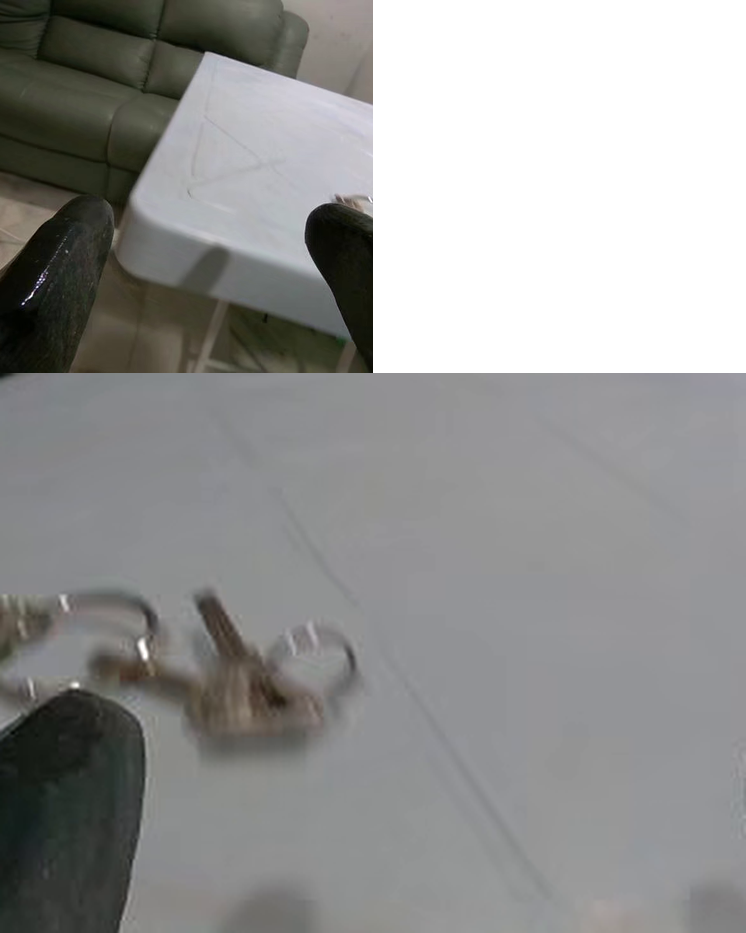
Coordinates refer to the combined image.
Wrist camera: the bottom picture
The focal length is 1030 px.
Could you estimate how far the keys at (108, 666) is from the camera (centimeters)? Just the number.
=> 23.5
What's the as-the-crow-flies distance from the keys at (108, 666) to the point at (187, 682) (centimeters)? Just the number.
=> 2.1
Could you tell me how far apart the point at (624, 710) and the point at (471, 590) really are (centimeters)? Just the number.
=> 6.5
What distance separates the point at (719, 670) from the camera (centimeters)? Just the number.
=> 22.5
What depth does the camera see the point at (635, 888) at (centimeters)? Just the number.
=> 16.7
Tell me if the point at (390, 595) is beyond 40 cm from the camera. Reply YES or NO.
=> NO.
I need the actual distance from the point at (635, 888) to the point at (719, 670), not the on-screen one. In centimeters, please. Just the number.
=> 7.5
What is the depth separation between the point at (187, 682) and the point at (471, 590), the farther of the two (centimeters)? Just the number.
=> 3.7
